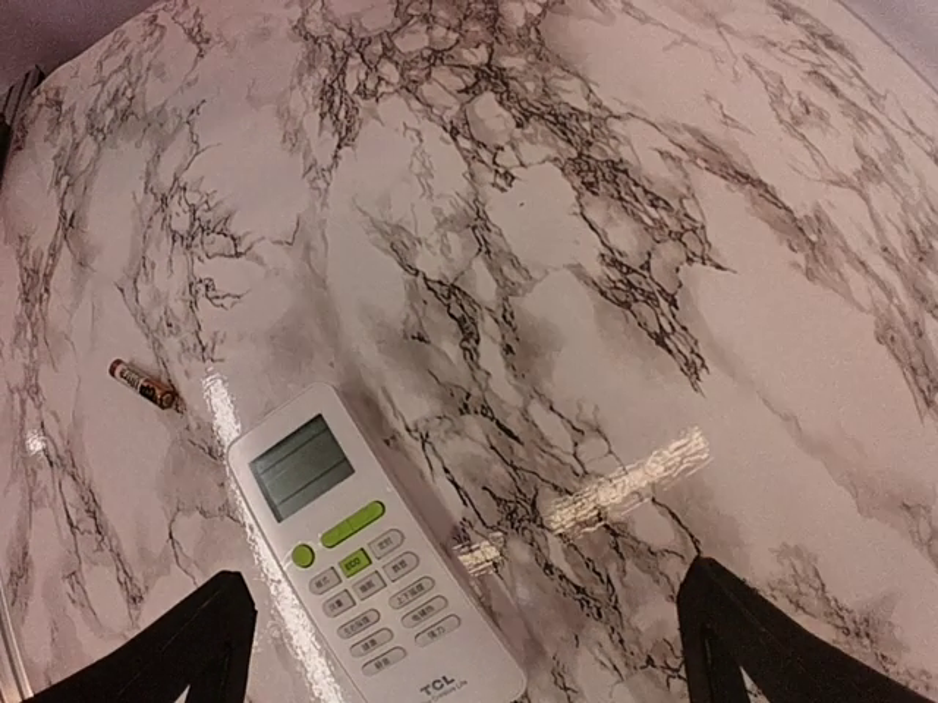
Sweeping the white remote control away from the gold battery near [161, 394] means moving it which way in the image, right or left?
right

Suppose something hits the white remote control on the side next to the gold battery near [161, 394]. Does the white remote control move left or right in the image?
right

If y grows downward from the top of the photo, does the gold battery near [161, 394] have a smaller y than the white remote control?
yes

